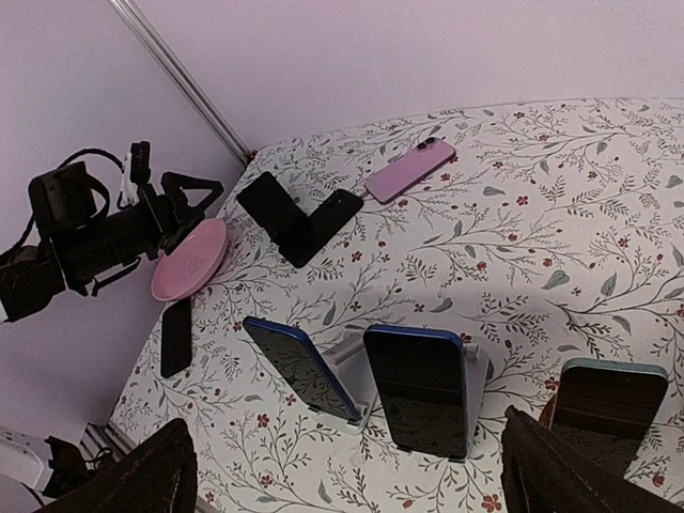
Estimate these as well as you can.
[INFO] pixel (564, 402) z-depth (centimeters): 18.7
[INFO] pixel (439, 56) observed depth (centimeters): 52.8
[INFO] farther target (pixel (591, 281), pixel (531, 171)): pixel (531, 171)
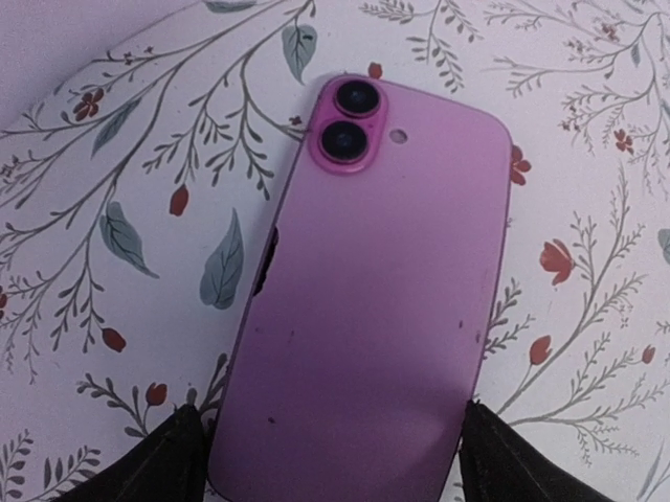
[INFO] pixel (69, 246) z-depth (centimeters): 10.7
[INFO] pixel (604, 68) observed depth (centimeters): 13.6
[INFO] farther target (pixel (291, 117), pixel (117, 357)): pixel (291, 117)
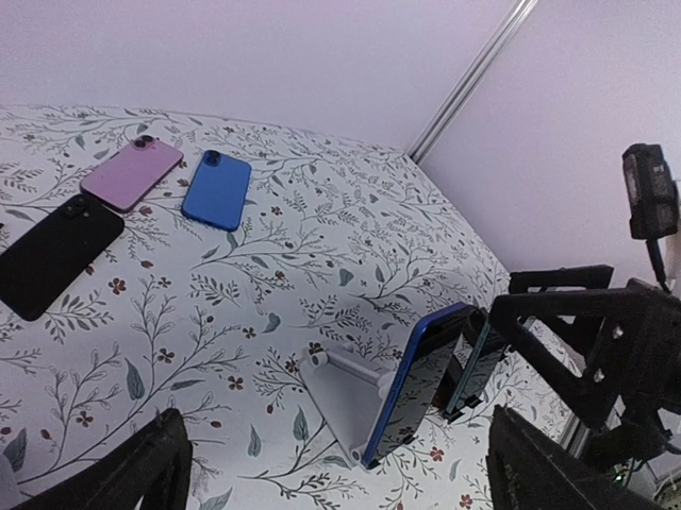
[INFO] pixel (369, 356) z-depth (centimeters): 37.5
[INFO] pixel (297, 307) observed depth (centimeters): 37.5
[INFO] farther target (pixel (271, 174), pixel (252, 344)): pixel (271, 174)
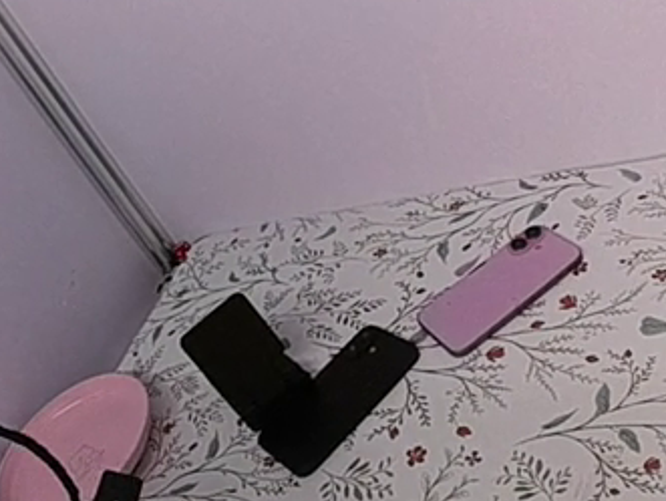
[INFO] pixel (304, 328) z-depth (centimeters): 65.8
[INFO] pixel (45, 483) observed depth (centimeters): 62.5
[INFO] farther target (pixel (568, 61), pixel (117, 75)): pixel (117, 75)
